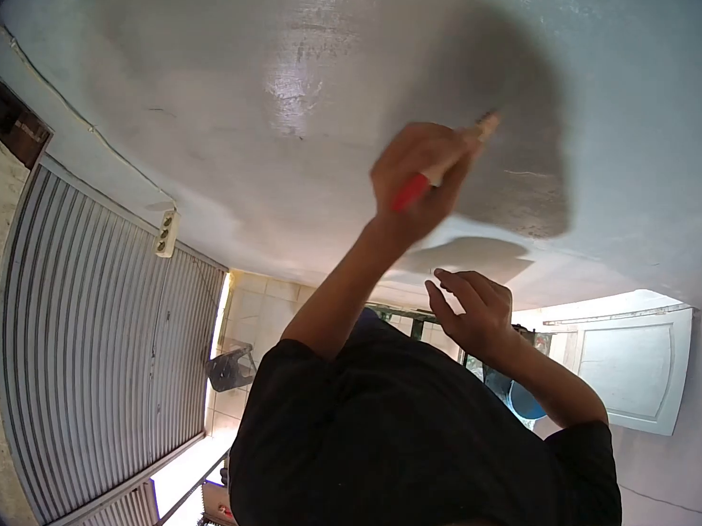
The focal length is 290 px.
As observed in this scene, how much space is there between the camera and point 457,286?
0.306 meters

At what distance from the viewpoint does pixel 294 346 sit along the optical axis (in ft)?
1.222

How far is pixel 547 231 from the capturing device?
555 millimetres

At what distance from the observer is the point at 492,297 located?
0.950 ft

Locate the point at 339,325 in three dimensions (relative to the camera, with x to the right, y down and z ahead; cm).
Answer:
(-1.5, 7.7, 35.4)

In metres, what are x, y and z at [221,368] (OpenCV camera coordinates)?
(-0.990, 0.804, 1.970)

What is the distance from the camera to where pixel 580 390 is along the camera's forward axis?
0.295m

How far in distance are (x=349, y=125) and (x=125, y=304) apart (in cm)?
152.1

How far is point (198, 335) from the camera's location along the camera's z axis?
2.125 meters

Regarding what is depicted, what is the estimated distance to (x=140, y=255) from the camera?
1301 mm

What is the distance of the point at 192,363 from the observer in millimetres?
2014

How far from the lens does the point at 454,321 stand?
1.082ft

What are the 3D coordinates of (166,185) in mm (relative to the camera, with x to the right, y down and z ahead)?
(-569, -235, 741)
